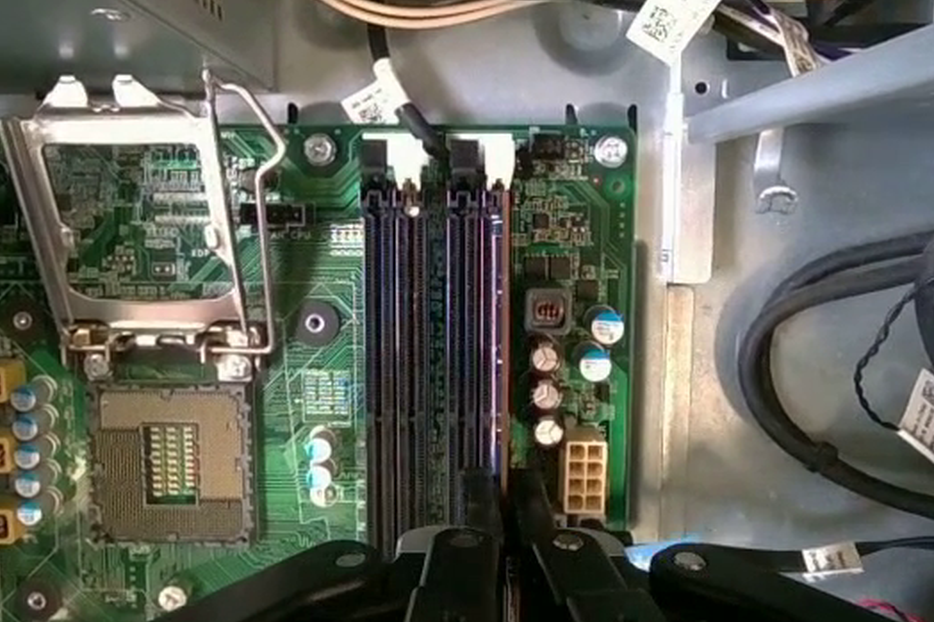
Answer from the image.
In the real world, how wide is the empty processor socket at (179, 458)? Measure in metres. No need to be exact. 0.04 m
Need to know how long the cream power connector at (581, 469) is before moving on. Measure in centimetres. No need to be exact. 2 cm
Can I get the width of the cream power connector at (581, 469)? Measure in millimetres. 12 mm
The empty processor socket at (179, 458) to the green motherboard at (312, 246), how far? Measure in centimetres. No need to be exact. 7 cm
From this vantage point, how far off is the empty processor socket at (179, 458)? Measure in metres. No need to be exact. 0.18 m
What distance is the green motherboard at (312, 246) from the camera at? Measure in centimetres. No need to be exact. 18 cm
